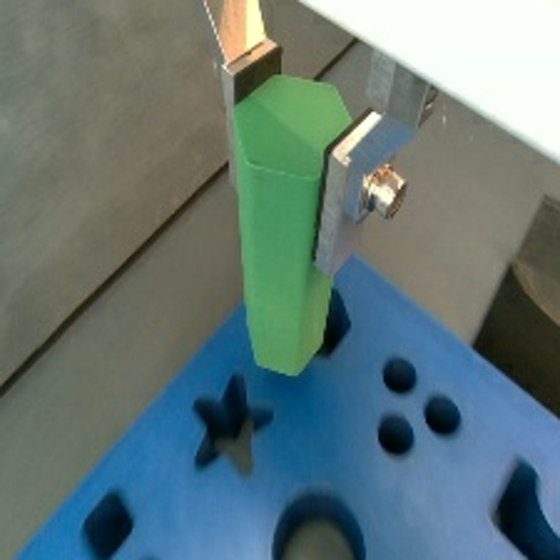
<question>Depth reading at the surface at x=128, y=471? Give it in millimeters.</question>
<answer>199 millimeters</answer>
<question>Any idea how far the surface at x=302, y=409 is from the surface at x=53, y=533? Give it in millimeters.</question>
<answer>133 millimeters</answer>
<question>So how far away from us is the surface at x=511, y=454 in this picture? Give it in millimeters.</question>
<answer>190 millimeters</answer>
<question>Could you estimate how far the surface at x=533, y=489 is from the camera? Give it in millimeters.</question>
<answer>186 millimeters</answer>
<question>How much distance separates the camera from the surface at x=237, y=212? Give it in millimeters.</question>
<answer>353 millimeters</answer>
